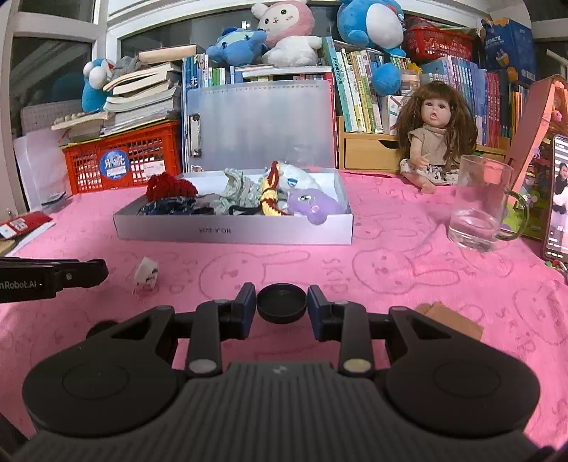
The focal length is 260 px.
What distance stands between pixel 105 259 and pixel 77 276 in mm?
137

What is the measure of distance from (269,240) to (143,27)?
2.894 ft

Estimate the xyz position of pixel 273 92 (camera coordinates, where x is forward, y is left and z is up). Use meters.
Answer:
(0.521, 0.016, 0.289)

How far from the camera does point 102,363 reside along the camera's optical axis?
1.91 inches

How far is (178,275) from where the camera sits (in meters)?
0.24

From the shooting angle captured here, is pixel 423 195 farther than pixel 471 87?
No

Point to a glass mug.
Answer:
(479,206)

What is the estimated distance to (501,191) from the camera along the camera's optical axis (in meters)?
0.21

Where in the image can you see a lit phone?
(557,198)

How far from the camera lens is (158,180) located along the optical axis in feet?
1.23

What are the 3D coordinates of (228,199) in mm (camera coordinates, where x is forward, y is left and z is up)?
(359, 73, 37)

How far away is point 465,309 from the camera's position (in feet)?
0.56

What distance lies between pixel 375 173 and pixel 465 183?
0.30m

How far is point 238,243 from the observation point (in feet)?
0.94

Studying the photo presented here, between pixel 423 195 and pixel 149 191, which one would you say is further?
pixel 423 195

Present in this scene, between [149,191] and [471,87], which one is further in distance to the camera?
[471,87]

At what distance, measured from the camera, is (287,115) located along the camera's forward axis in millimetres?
537

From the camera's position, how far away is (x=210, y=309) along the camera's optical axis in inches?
3.46

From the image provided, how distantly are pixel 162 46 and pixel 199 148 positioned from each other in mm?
539
